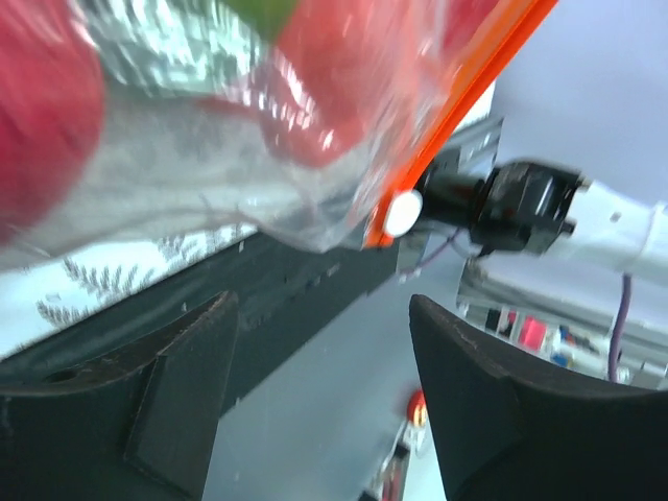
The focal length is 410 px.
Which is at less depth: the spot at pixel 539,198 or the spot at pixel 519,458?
The spot at pixel 519,458 is the nearer one.
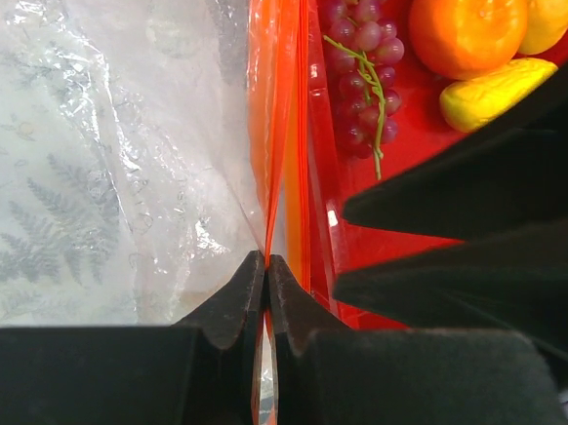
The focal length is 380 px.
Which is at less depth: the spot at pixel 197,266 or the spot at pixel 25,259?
The spot at pixel 25,259 is the nearer one.
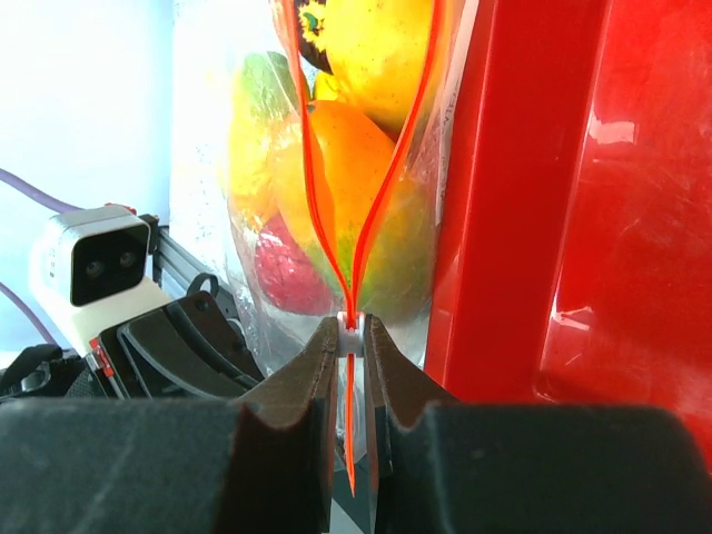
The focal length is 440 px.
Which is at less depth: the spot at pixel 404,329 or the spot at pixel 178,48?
The spot at pixel 404,329 is the nearer one.
